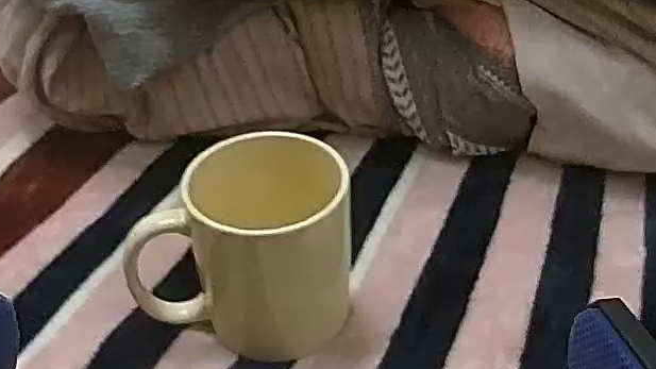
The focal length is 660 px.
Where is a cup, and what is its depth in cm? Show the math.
Pixel: (298, 189)
Endpoints: (237, 136), (237, 353)
Size in pixels = 353 - 136 = 217 px
Real size: about 11.2 cm
Depth = focal length * real size / size in pixels = 660 * 11.2 / 217 = 34.1 cm
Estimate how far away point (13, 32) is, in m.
0.450
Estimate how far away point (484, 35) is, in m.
0.413
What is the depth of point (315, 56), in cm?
45.7
